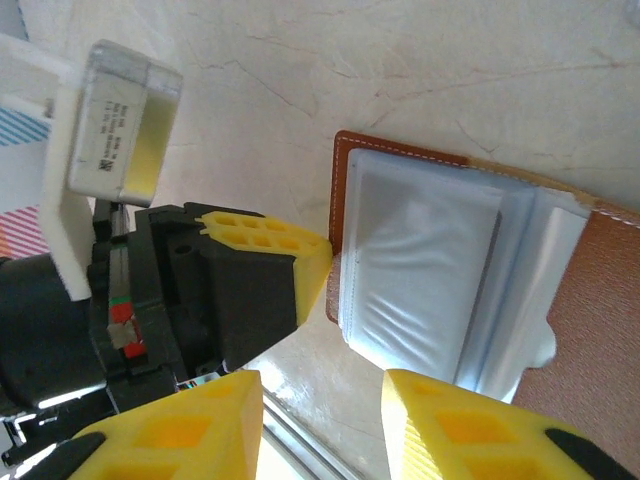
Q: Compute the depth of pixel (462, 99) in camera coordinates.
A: 0.134 metres
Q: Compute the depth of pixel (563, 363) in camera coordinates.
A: 0.131 metres
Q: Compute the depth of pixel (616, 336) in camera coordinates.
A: 0.119 metres
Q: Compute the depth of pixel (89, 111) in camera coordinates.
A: 0.104 metres
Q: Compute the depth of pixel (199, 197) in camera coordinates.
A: 0.282 metres
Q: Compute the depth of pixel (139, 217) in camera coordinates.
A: 0.160 metres
